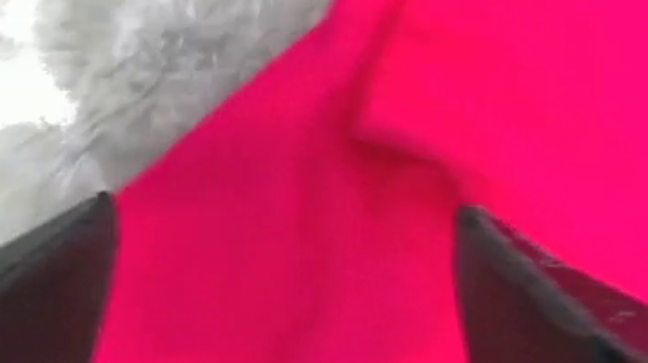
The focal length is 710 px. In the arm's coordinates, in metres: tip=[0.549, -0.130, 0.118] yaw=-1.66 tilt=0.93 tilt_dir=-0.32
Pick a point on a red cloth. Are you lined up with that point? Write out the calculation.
Red cloth: pixel (598, 46)
Going straight down, the gripper lands at: (219, 191)
Offset right in the image ≈ 0.138 m
Offset up in the image ≈ 0.052 m
Image right, in the arm's axes = (cos(yaw), sin(yaw)) = (cos(-1.66), sin(-1.66)) = (-0.089, -0.996)
Image up, in the arm's axes = (-sin(yaw), cos(yaw)) = (0.996, -0.089)
Move = offset right * image right + offset up * image up = 0.138 * (-0.089, -0.996) + 0.052 * (0.996, -0.089) = (0.040, -0.142) m
Target = tip + move = (0.549, -0.130) + (0.040, -0.142) = (0.589, -0.272) m
Distance to move = sqrt(0.040^2 + (-0.142)^2) = 0.148 m
Lined up (within 0.02 m)? 0.148 >= 0.02, so no
